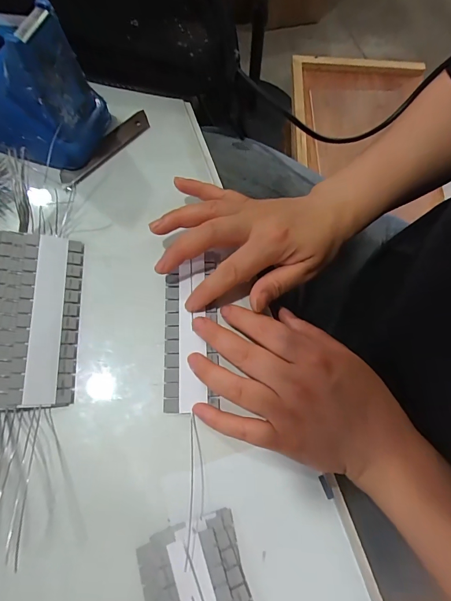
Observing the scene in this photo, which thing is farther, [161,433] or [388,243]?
[388,243]

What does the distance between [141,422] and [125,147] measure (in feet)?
0.77

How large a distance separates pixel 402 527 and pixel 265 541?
8.8cm

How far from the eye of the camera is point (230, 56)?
31.8cm

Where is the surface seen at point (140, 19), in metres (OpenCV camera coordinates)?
(-0.083, -0.275, 0.358)

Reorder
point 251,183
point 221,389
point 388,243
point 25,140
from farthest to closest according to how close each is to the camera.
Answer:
1. point 388,243
2. point 251,183
3. point 25,140
4. point 221,389

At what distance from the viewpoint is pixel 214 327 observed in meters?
0.26

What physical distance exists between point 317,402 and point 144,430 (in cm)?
12.1

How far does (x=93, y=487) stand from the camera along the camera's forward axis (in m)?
0.24

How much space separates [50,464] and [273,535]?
0.16 metres

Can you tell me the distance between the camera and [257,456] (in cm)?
25.5

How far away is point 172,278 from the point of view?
0.29 meters

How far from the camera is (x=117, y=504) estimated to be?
241mm

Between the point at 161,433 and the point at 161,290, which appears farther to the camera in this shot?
the point at 161,290

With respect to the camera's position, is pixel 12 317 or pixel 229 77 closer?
pixel 12 317

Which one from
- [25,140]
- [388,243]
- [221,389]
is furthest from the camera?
[388,243]

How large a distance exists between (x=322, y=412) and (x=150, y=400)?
0.12 meters

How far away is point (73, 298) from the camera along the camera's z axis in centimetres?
28.0

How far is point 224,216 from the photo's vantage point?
272 millimetres

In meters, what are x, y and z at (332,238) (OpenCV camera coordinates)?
(0.083, -0.048, 0.282)

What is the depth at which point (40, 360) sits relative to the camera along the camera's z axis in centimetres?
25.5

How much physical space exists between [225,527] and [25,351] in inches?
7.05

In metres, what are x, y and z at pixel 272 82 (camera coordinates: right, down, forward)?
(0.171, -0.804, 1.342)
